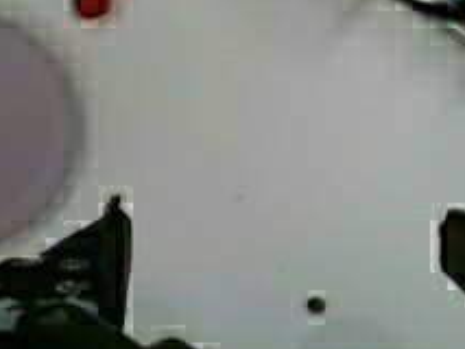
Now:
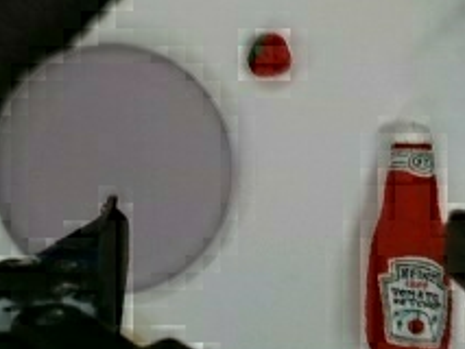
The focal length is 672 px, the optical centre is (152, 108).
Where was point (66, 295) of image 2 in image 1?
on the gripper
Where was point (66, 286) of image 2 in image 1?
on the gripper
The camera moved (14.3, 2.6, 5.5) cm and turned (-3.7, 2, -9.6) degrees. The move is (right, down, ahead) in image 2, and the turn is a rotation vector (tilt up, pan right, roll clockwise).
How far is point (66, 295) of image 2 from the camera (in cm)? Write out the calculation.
Match in image 1: it moves with the camera, so can't triangulate
Estimated depth ≈ 11.4 cm
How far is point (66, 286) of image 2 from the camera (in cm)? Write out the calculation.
Match in image 1: it moves with the camera, so can't triangulate
Estimated depth ≈ 11.8 cm
